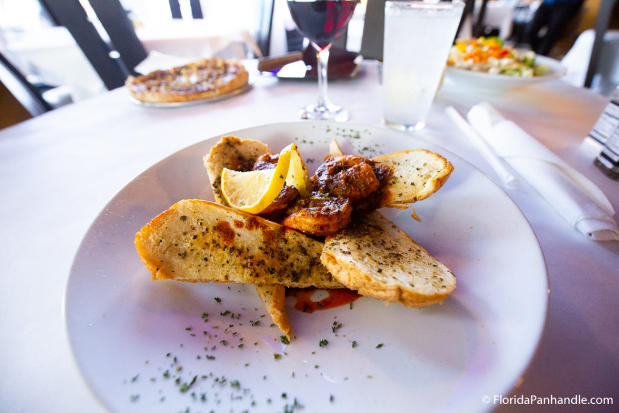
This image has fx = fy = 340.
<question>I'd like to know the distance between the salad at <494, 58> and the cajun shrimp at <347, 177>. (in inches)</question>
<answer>16.5 in</answer>
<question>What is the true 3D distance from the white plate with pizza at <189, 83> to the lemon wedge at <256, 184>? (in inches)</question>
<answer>14.3 in</answer>
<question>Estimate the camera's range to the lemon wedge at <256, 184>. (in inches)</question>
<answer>10.1 in</answer>
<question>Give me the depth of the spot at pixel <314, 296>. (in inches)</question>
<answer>9.6 in</answer>
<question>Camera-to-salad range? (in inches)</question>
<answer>20.7 in</answer>
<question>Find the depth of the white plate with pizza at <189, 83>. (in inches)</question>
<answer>21.2 in</answer>
